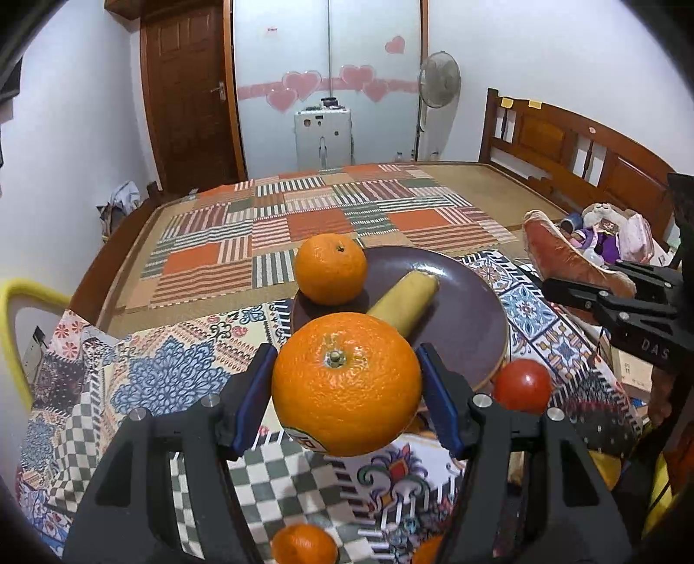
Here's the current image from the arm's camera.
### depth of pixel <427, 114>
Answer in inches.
67.0 in

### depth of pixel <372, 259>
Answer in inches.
11.5 in

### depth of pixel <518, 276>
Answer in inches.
11.6 in

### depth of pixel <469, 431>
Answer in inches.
2.5 in

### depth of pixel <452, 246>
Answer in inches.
26.9 in

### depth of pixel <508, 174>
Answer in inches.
50.9 in

